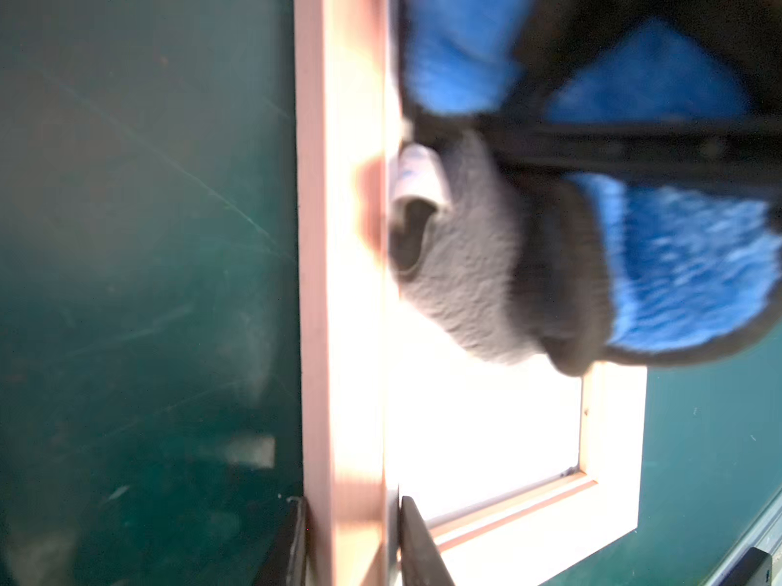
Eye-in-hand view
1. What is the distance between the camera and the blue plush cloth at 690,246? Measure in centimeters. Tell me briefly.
I'd say 5.4 cm.
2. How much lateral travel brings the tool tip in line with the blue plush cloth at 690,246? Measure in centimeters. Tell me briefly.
Roughly 5.6 cm right for the blue plush cloth at 690,246.
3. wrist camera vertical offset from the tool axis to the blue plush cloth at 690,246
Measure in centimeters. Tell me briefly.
It's 7.1 cm up.
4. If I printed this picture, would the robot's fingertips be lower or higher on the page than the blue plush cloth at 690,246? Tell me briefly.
The robot's fingertips are lower in the picture.
